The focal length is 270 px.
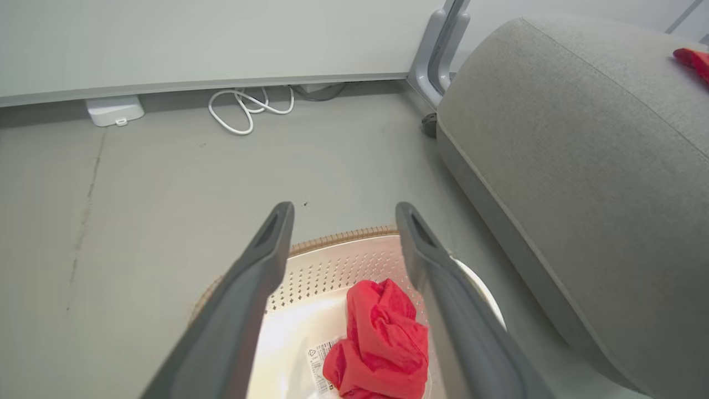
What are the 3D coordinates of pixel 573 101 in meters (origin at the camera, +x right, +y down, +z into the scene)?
(0.274, -0.112, 0.330)

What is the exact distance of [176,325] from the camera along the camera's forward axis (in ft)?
1.175

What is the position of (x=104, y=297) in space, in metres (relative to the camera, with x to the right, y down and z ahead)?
(-0.343, 0.147, 0.358)

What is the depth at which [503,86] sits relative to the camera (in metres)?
0.411

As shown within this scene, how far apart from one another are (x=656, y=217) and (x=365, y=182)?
0.428m

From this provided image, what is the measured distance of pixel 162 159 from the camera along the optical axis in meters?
0.510

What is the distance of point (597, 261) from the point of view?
0.318 m

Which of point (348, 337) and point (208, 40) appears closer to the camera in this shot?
point (348, 337)

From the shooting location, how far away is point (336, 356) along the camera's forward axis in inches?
13.15

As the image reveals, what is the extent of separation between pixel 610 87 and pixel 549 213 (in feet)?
0.551

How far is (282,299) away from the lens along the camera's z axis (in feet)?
1.186

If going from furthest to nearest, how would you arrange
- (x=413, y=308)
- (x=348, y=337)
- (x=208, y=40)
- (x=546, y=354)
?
(x=208, y=40), (x=546, y=354), (x=413, y=308), (x=348, y=337)

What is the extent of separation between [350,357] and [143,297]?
30.2 centimetres

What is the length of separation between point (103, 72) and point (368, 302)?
23.54 inches

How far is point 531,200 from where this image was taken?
1.275 feet

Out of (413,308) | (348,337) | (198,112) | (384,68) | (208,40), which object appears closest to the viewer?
(348,337)

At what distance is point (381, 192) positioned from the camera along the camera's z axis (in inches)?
22.45

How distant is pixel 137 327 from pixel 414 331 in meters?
0.359

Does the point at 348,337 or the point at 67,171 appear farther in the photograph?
the point at 67,171

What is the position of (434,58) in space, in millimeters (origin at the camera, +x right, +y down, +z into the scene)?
(218, -361, 730)

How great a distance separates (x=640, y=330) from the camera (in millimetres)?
282

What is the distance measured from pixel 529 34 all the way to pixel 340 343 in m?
0.509

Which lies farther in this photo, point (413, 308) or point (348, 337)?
point (413, 308)
